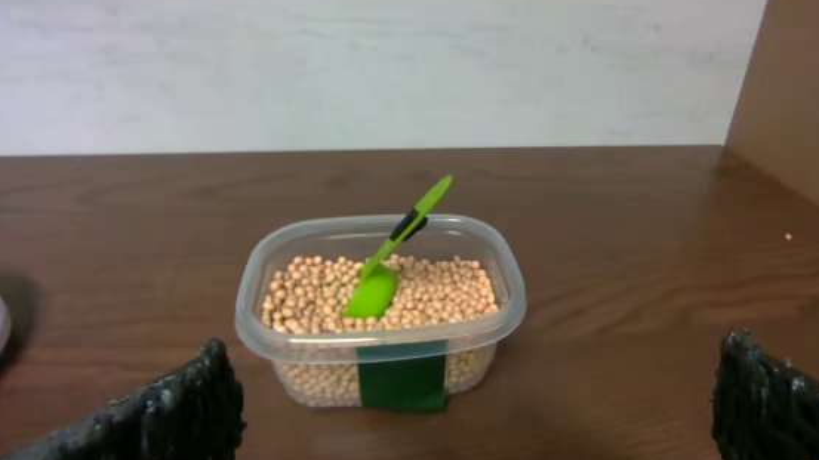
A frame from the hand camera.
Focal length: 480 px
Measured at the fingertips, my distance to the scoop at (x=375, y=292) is twenty-two centimetres.
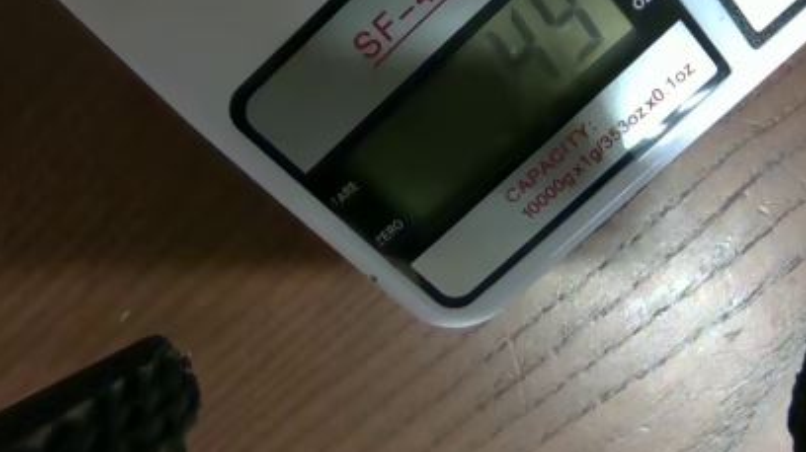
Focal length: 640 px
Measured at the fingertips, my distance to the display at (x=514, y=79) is five centimetres.
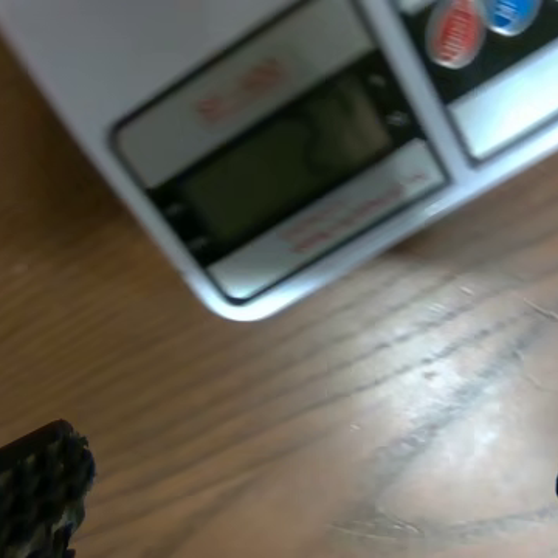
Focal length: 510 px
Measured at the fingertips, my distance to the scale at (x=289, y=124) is eight centimetres.
